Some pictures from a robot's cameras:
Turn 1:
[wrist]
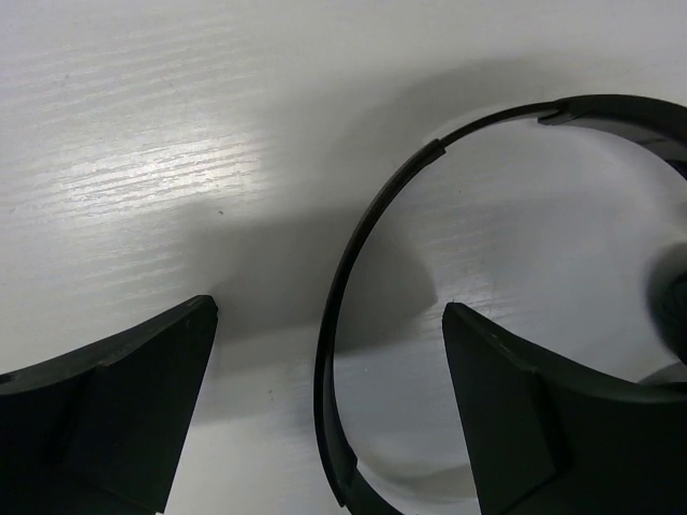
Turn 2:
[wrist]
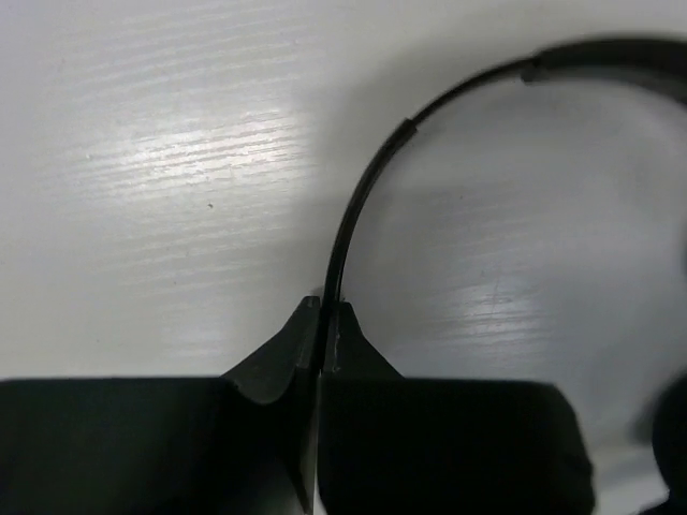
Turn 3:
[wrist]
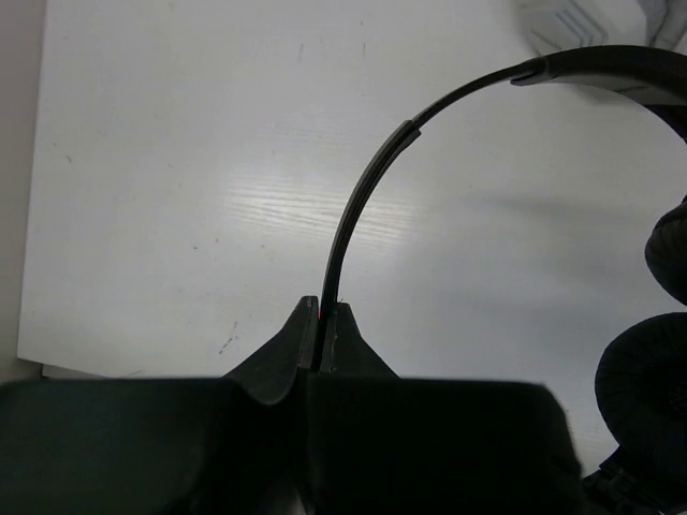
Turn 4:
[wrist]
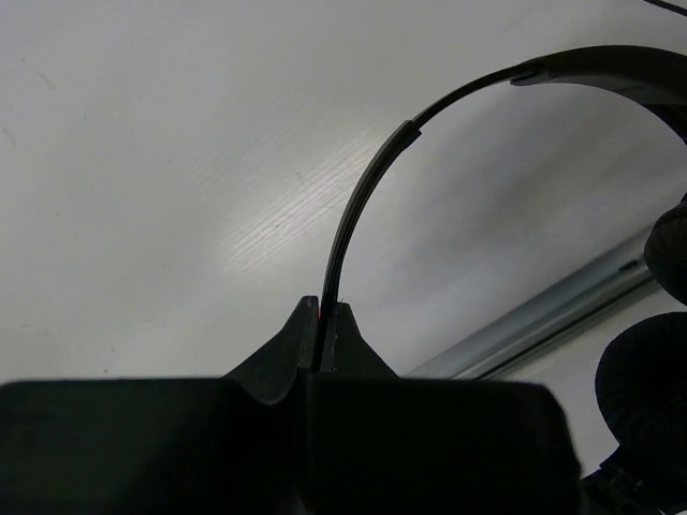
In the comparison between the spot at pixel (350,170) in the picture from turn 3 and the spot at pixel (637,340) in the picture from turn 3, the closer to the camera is the spot at pixel (637,340) in the picture from turn 3.
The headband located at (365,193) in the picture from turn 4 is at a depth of 12.6 cm.
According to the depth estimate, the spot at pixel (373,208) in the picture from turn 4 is 32.8 cm from the camera.
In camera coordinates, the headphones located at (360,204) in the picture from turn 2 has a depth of 13.8 cm.
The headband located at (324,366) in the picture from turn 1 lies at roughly 15.5 cm from the camera.
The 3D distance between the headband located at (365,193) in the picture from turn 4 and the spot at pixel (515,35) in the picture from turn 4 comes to 23.5 cm.
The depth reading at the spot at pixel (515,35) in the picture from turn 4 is 28.5 cm.
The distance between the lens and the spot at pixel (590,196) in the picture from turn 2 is 14.2 cm.
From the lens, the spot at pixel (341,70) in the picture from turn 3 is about 41.5 cm away.
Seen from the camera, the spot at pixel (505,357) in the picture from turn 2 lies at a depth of 15.8 cm.
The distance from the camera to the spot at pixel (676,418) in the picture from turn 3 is 15.5 cm.
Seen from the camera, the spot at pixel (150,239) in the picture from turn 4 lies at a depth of 36.6 cm.
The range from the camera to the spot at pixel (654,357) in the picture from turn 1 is 17.8 cm.
